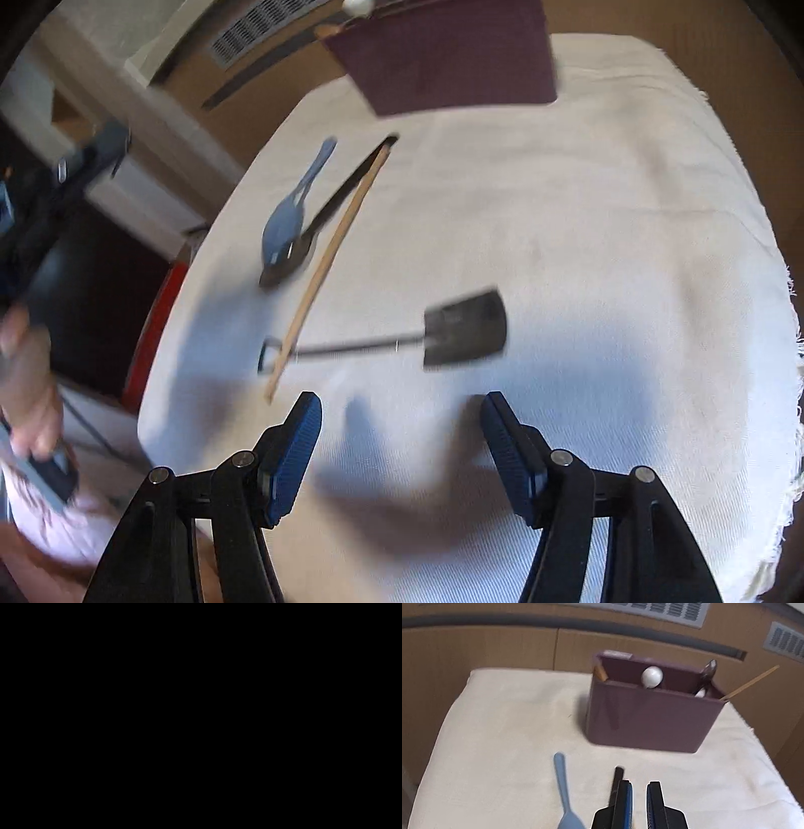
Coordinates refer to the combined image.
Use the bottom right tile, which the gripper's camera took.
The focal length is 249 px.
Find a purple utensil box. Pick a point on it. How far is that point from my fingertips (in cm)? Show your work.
Where the fingertips would meet: at (636, 786), depth: about 13.1 cm
Purple utensil box: at (652, 712), depth: about 31.8 cm
Ahead = object depth - fingertip depth = 31.8 - 13.1 = 18.7 cm
Right of the fingertips: about 2.1 cm
Down from the fingertips: about -4.8 cm
Straight-line distance = sqrt(ahead^2 + right^2 + down^2) = sqrt(18.7^2 + 2.1^2 + (-4.8)^2) = 19.4 cm
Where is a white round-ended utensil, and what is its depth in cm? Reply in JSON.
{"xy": [650, 677], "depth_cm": 27.3}
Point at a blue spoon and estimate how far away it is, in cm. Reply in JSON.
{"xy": [564, 804], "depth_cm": 25.4}
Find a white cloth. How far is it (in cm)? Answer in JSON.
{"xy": [494, 772], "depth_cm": 26.1}
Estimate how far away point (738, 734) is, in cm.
44.1
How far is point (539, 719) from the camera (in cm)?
35.5
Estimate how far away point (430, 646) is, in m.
0.360
